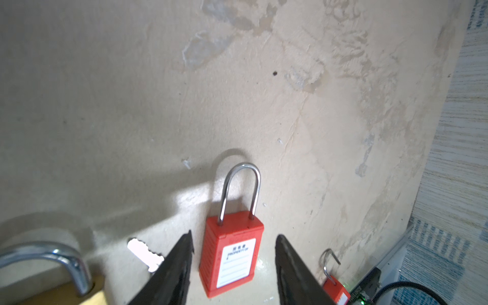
Which of these two is closer to the gripper's fingertips: the little red padlock at pixel [232, 236] or the white label at pixel [234, 270]?
1. the white label
2. the little red padlock
Answer: 2
Camera directions only: what left/right, up/down and forward/back move takes the little red padlock at pixel [232, 236] to the shackle at pixel [243, 165]?
1. right 7 mm / down 43 mm / forward 10 mm
2. right 7 mm / up 43 mm / forward 10 mm
Answer: 2
